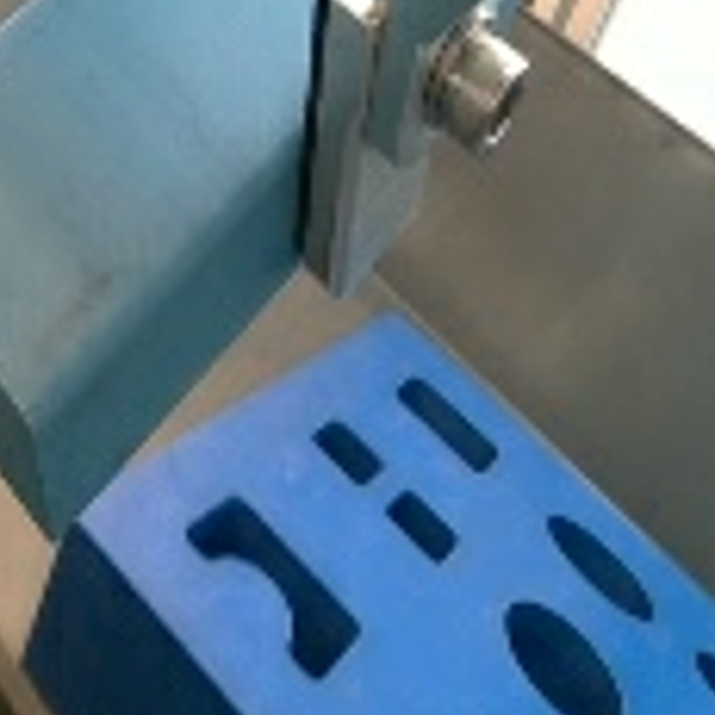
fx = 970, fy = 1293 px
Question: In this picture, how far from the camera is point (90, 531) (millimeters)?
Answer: 260 mm

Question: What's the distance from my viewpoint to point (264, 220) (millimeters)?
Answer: 122 mm

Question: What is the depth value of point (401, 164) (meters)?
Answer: 0.117 m

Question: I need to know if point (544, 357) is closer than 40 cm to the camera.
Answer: no

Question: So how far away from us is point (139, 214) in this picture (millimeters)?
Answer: 111 mm

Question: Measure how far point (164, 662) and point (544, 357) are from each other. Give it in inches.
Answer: 14.4 in

